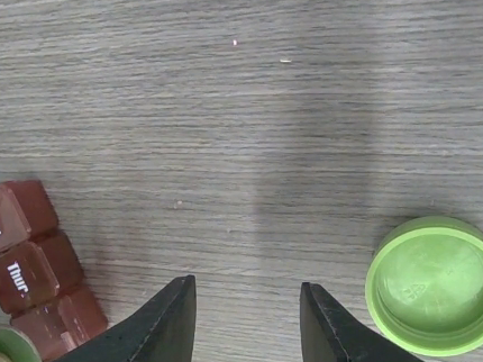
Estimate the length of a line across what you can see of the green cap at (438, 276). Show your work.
Actual span ≈ 5.0 cm
Endpoints: (438, 217), (438, 355)
Span in pixels = 355 - 217 = 138 px
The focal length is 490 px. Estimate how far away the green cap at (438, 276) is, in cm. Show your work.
Distance = focal length * actual span / span in pixels = 490 * 5.0 / 138 = 17.8 cm
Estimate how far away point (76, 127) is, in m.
0.221
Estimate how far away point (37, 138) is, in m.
0.230
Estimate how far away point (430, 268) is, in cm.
18.2
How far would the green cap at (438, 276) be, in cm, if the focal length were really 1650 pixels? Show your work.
Distance = focal length * actual span / span in pixels = 1650 * 5.0 / 138 = 59.8 cm
